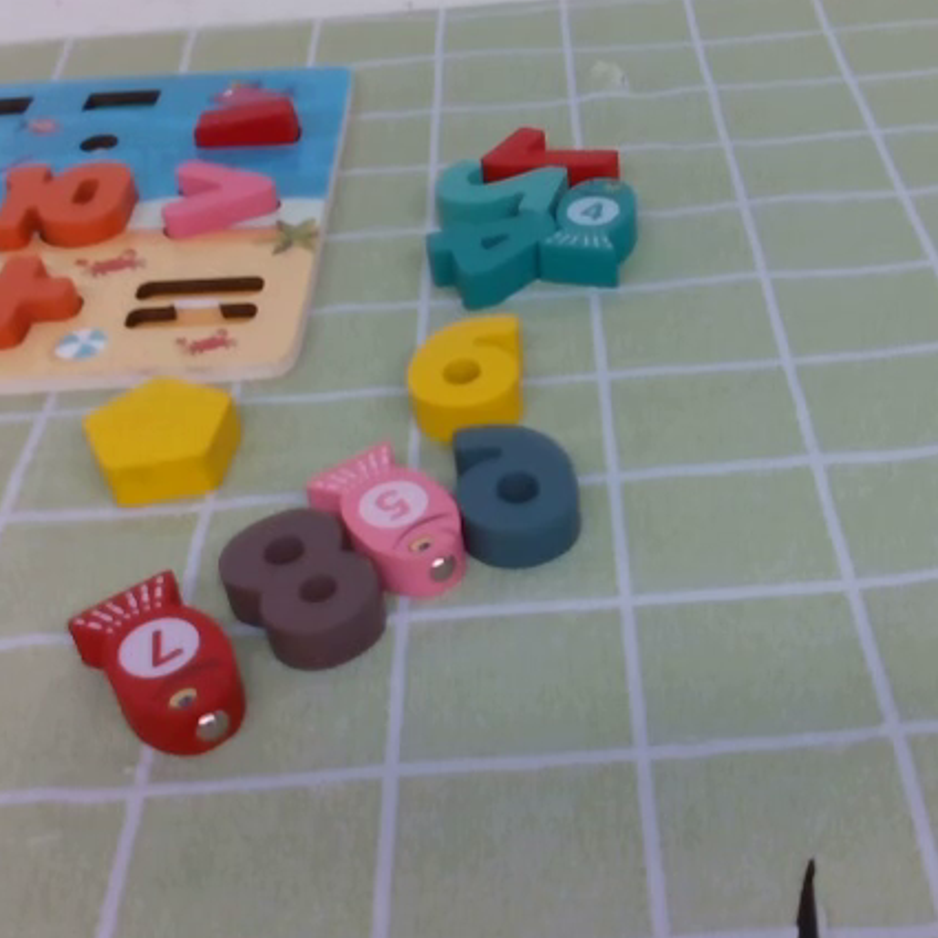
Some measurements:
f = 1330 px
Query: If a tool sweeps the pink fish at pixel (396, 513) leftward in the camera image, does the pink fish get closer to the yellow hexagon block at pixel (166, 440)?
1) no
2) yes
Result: 2) yes
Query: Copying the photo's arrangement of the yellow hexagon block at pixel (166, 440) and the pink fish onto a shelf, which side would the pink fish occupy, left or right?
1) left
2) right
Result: 2) right
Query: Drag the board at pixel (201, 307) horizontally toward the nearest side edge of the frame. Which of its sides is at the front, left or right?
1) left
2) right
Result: 1) left
